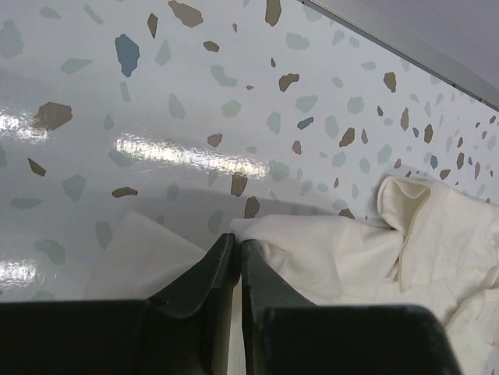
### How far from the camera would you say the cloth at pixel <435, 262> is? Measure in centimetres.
Roughly 33.8 cm.

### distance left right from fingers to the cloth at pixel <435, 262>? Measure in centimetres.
Right 21.2 cm.

